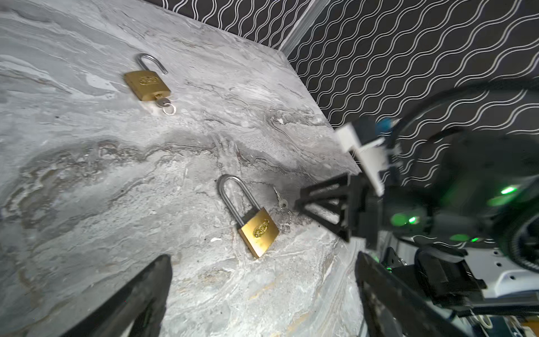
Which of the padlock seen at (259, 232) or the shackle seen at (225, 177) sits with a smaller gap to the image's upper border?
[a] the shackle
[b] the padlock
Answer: [a] the shackle
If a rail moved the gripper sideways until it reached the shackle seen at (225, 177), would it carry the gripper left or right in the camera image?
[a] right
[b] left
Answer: [b] left
